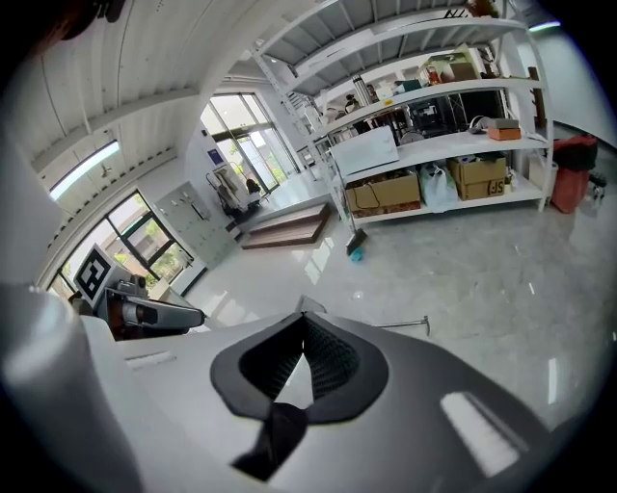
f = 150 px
Out of the spot at (x=176, y=208) and the spot at (x=388, y=234), the one further from the camera is the spot at (x=176, y=208).
The camera sees the spot at (x=370, y=282) at a depth of 0.96 m.
The estimated depth of the spot at (x=341, y=272) from the camera is 1.17 m.
Judging by eye, the spot at (x=277, y=176) is 5.26 m from the camera.
The camera's distance to the spot at (x=244, y=181) comes out to 3.96 m.
